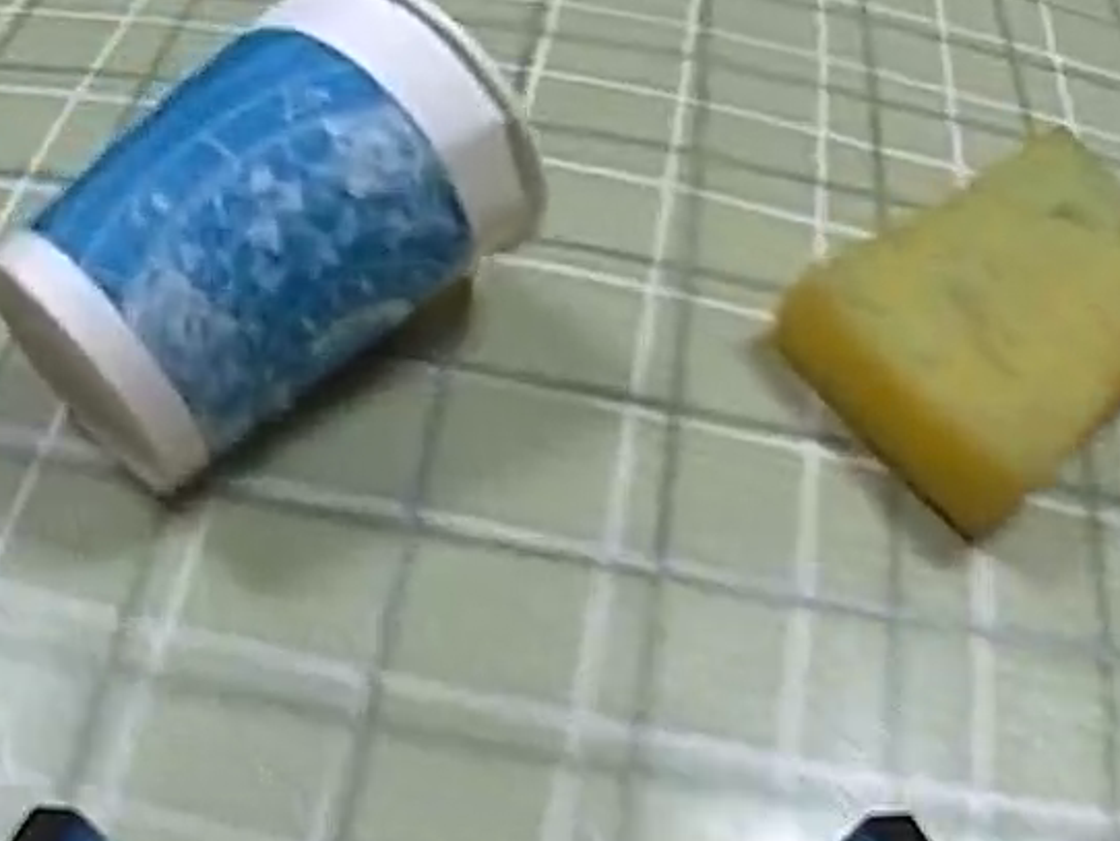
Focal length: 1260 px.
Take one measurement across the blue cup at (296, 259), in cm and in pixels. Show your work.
Actual size ~ 6.0 cm
Endpoints: (165, 90), (369, 353)
Size in pixels = sqrt((369 - 165)**2 + (353 - 90)**2) = 333 px
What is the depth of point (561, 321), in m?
0.26
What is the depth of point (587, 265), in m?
0.27
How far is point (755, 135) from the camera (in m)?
0.30
